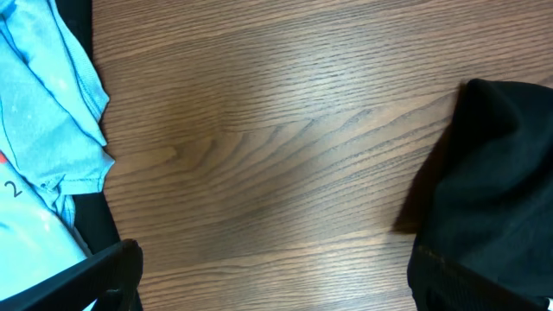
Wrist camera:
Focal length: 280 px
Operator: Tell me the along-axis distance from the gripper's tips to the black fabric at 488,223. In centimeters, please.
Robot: 11.5
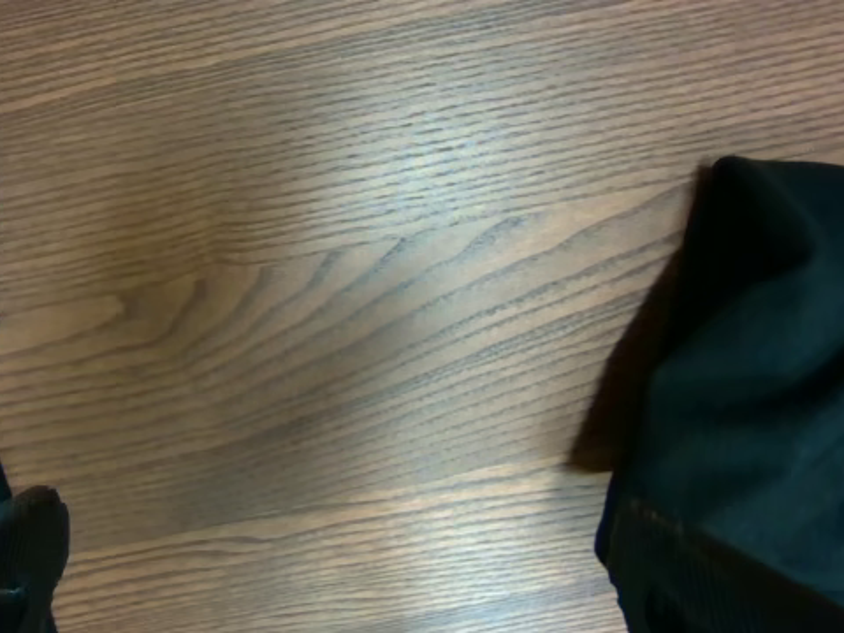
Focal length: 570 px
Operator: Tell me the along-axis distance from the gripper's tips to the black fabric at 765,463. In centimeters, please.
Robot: 12.1
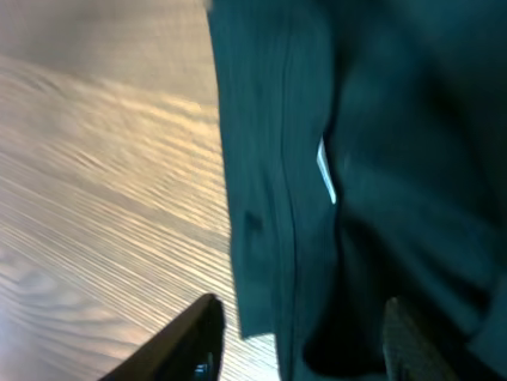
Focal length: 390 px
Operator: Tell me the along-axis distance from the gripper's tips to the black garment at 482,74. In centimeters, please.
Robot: 10.2
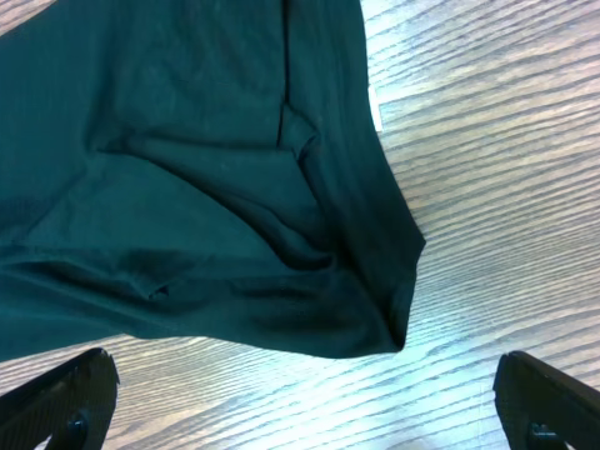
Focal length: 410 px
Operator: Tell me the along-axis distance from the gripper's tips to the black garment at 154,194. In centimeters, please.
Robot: 17.0
